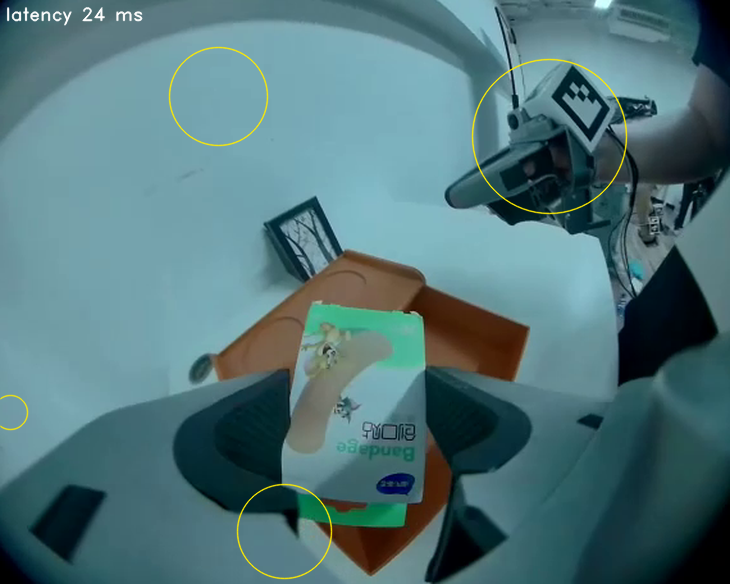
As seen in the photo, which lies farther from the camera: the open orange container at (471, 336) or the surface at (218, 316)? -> The surface at (218, 316).
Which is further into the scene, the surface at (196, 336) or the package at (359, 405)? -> The surface at (196, 336).
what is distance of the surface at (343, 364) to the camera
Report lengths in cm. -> Around 9.3 cm.
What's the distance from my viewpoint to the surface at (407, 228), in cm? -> Around 50.3 cm.
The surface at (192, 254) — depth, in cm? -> Around 31.0 cm.
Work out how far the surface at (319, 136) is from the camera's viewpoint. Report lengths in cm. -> Around 40.1 cm.
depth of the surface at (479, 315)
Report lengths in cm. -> Around 21.2 cm.
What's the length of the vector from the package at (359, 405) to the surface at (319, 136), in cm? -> Around 56.4 cm.
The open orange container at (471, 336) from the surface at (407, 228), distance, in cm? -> Around 35.3 cm.
